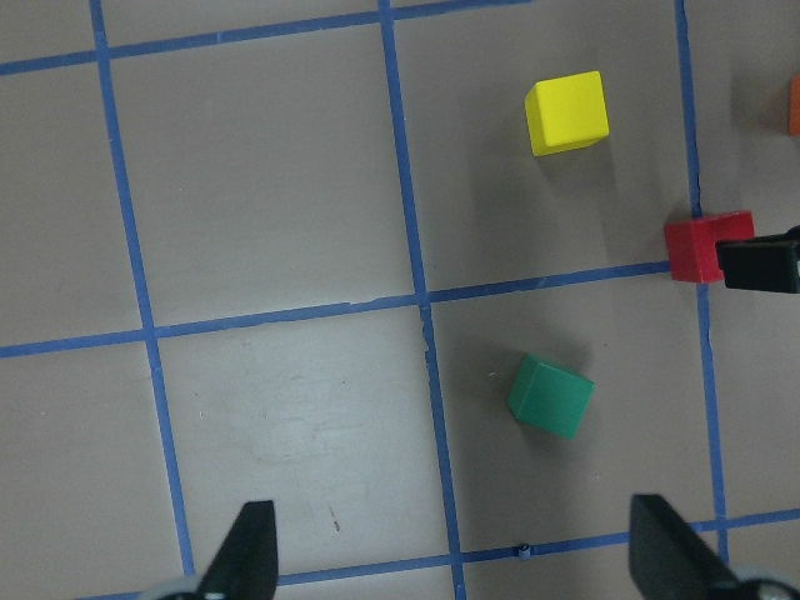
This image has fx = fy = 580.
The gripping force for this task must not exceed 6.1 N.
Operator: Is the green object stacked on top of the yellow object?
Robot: No, the green object is separate from the yellow one.
Operator: to reach the red block at (700,244) the gripper should move how much each direction in its frame
Report lengths in mm.
Robot: 214 millimetres to the right, 69 millimetres up and 298 millimetres forward from the fingertips.
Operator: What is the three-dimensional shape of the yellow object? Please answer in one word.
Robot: Cube
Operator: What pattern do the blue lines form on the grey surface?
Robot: The blue lines form a grid of crossing lines.
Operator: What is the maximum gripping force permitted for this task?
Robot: 6.1 N
